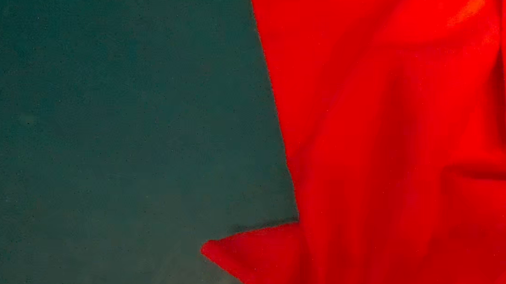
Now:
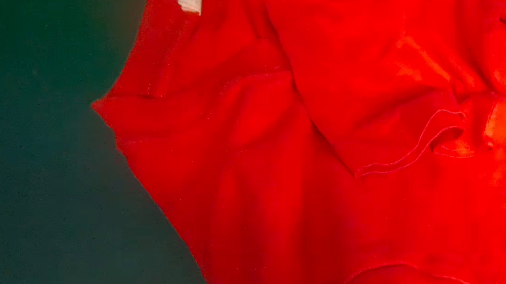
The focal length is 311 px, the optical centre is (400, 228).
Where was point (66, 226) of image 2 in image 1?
[136, 99]
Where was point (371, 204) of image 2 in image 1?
out of view
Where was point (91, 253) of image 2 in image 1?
[154, 150]
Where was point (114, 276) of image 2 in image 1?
[174, 194]
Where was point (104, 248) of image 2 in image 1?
[174, 148]
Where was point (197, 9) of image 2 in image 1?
out of view
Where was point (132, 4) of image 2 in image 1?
out of view
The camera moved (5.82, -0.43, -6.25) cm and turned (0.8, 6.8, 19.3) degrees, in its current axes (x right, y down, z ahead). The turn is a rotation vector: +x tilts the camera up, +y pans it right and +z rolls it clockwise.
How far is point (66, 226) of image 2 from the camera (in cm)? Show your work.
Same point in image 1: (136, 99)
Lens distortion: small, but non-square pixels can throw off triangulation
Estimated depth ~ 15.6 cm
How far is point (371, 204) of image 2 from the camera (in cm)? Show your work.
Same point in image 1: out of view, so can't triangulate
Estimated depth ~ 18.4 cm
